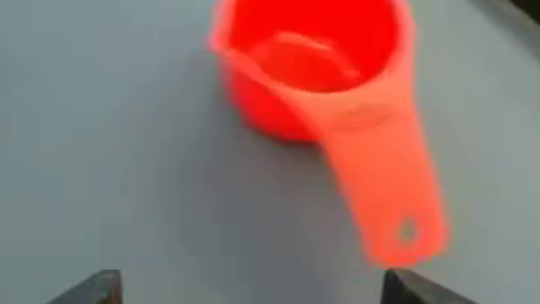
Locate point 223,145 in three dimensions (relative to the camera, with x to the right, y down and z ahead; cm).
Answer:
(-2.2, -0.3, 27.3)

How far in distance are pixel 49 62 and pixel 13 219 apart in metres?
0.084

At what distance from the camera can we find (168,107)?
27.9 centimetres

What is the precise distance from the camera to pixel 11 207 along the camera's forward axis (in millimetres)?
244

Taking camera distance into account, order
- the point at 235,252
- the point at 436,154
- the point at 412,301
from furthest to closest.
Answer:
the point at 436,154 → the point at 235,252 → the point at 412,301

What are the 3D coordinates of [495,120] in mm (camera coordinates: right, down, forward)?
(109, -15, 301)

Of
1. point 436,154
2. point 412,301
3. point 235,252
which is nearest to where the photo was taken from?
point 412,301

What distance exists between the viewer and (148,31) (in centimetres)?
30.1

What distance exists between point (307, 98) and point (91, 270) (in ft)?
0.373

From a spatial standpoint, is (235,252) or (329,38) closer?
(235,252)

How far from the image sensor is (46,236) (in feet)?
0.789

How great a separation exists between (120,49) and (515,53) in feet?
0.668

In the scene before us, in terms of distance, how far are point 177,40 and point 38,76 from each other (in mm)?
71

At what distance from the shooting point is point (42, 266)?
0.767 ft

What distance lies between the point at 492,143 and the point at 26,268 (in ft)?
0.728

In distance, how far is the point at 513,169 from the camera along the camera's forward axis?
288mm

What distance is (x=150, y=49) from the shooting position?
295 millimetres

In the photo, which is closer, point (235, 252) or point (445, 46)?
point (235, 252)

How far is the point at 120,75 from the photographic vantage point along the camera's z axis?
0.285m

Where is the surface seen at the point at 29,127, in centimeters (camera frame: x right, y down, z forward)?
(-11.2, -1.1, 26.4)

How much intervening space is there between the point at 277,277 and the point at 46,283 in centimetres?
9.6

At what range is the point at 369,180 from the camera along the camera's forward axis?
246 mm

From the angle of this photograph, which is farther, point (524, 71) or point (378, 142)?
point (524, 71)
